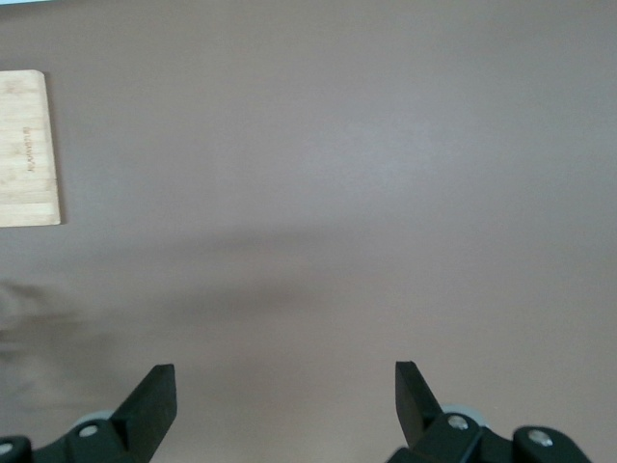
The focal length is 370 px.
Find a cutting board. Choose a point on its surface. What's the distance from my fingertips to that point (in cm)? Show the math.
Where the fingertips would meet: at (286, 368), depth ≈ 16.4 cm
Cutting board: at (29, 185), depth ≈ 59.1 cm
Ahead = object depth - fingertip depth = 59.1 - 16.4 = 42.7 cm
Right of the fingertips ≈ -43.9 cm
Down from the fingertips ≈ -13.5 cm
Straight-line distance = √(ahead² + right² + down²) = √(42.7² + (-43.9)² + (-13.5)²) = 62.7 cm
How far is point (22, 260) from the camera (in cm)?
61.7
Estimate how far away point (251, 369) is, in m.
0.625
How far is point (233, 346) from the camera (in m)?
0.621
